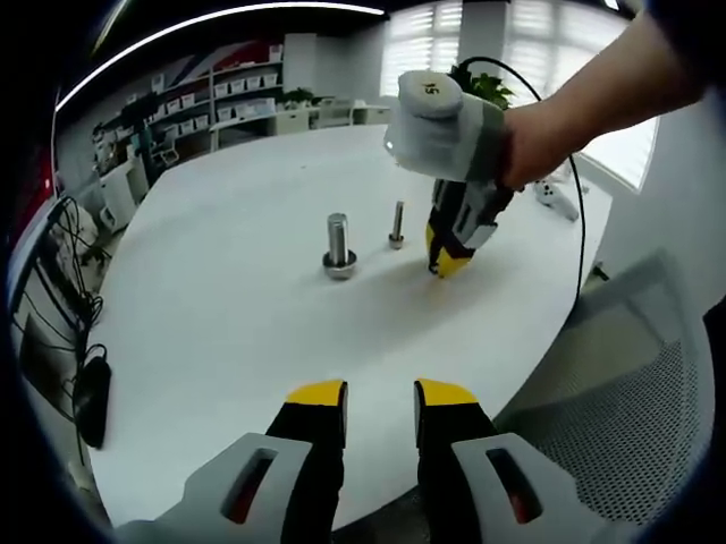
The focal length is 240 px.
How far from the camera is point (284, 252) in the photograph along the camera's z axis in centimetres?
28.4

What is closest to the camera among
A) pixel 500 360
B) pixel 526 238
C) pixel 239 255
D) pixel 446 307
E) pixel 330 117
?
pixel 500 360

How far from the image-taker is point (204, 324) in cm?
19.6

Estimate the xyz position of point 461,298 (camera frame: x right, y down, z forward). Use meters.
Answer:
(0.090, 0.024, 0.247)

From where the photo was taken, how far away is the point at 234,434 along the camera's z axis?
0.423 feet

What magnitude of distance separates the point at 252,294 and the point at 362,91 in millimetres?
4703

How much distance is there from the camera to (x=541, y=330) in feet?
0.715

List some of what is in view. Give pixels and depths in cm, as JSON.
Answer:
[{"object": "counter", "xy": [227, 317], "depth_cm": 20.6}]

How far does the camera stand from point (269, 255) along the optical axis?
278 millimetres

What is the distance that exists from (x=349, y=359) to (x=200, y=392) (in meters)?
0.140

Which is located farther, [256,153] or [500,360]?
[256,153]

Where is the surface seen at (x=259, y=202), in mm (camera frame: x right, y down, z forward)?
(-214, -134, 383)

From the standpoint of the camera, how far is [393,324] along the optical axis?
0.717ft

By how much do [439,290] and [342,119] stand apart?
10.105 ft

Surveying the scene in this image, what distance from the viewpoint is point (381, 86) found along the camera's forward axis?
3158 mm

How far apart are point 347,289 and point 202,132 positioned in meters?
4.981

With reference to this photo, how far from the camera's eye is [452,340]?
208 millimetres

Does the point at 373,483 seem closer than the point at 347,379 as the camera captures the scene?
Yes
